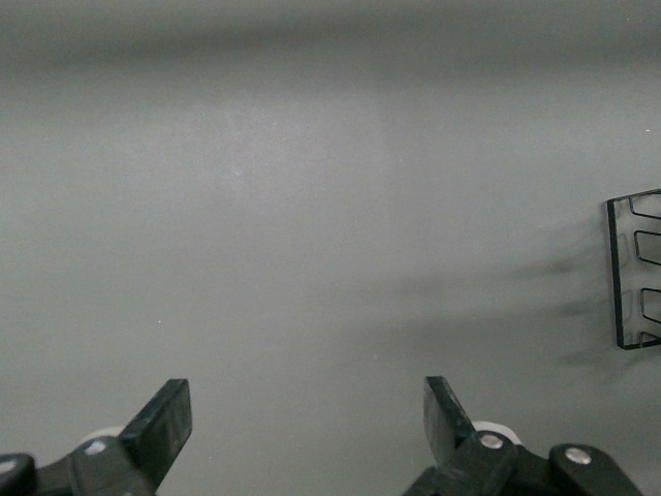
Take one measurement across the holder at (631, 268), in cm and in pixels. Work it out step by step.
Physical size ≈ 23.1 cm
Opposite edges: (633, 194), (633, 348)
Apparent size = 348 - 194 = 154 px
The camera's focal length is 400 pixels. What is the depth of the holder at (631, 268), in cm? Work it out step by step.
Depth = focal length × physical size / apparent size = 400 × 23.1 / 154 = 60.0 cm
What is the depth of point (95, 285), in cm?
59.0
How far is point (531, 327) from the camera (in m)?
0.60
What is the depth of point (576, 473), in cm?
9.0
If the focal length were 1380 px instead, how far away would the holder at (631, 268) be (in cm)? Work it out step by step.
Depth = focal length × physical size / apparent size = 1380 × 23.1 / 154 = 207.0 cm
